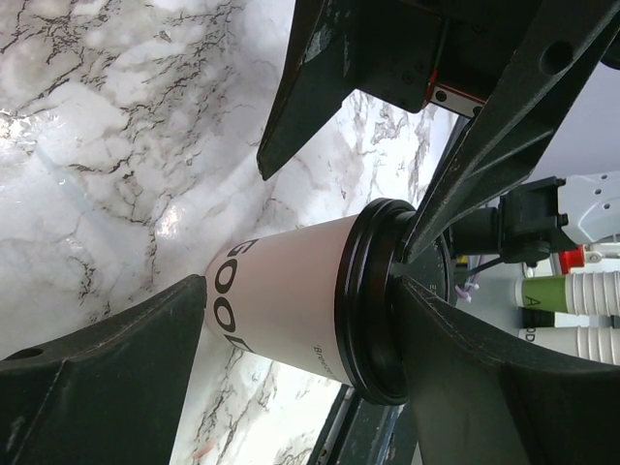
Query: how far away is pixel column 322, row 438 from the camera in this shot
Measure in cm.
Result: approximately 29.1 centimetres
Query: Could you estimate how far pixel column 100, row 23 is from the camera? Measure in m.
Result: approximately 0.182 metres
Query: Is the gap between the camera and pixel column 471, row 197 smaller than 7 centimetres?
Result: no
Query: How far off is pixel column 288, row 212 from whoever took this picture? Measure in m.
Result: approximately 0.279 metres
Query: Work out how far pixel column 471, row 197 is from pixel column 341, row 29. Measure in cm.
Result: approximately 9.2 centimetres
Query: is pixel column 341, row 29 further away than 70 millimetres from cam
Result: yes
